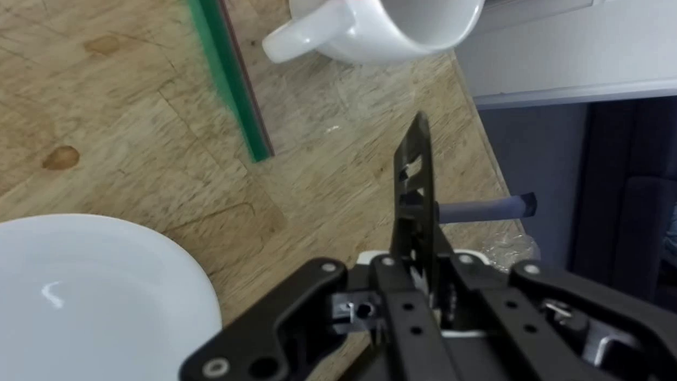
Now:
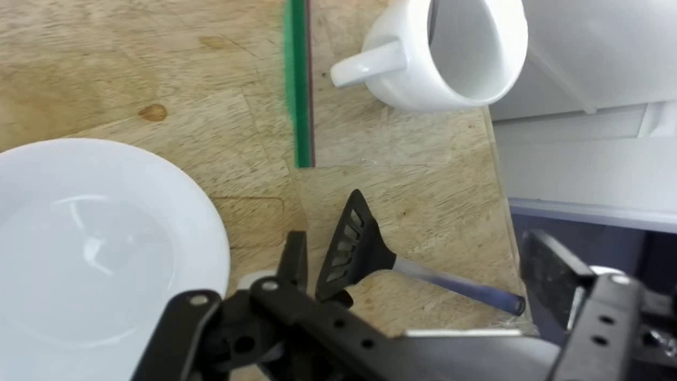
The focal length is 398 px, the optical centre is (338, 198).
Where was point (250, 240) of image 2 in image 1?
[228, 258]
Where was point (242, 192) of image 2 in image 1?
[202, 211]
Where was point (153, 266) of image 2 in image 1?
[131, 326]
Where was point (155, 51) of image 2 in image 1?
[31, 81]
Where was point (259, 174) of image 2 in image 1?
[215, 184]
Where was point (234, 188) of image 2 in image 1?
[192, 210]
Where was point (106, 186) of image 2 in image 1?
[39, 267]
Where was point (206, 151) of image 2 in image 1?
[144, 181]
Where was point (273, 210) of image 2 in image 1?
[243, 217]
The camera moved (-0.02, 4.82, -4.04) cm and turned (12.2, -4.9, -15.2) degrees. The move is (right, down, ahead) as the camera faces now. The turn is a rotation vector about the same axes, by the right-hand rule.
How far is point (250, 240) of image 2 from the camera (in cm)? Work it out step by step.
Same point in image 1: (228, 258)
Lens distortion: small
Corrected for the turn = (228, 258) rotated by (-12.2, 4.9, 15.2) degrees = (236, 317)
Disparity in y = 317 - 240 = 77 px
Pixels from centre = 317 - 198 = 119 px
Depth = (focal length * move down - pixels from centre * move ahead) / disparity = (398 * 4.82 - 119 * (-4.04)) / 77 = (1918.36 - (-480.76)) / 77 = 2399.12 / 77 = 31.2 cm
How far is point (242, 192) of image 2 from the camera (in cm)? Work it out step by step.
Same point in image 1: (202, 211)
Lens distortion: small
Corrected for the turn = (202, 211) rotated by (-12.2, 4.9, 15.2) degrees = (227, 263)
Disparity in y = 263 - 192 = 71 px
Pixels from centre = 263 - 198 = 65 px
Depth = (focal length * move down - pixels from centre * move ahead) / disparity = (398 * 4.82 - 65 * (-4.04)) / 71 = (1918.36 - (-262.6)) / 71 = 2180.96 / 71 = 30.7 cm
